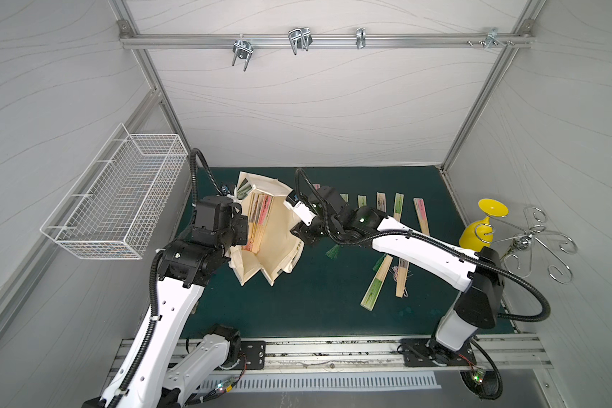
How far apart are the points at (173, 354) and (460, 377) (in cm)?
74.1
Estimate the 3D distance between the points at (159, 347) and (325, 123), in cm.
89.2
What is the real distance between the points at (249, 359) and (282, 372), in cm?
10.1
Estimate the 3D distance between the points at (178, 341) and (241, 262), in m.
0.284
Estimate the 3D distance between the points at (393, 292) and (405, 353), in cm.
17.6
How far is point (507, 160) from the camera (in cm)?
89.7
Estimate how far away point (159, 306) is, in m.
0.412
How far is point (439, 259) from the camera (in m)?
0.470
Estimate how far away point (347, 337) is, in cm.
78.9
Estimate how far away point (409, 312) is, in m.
0.841
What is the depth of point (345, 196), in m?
1.125
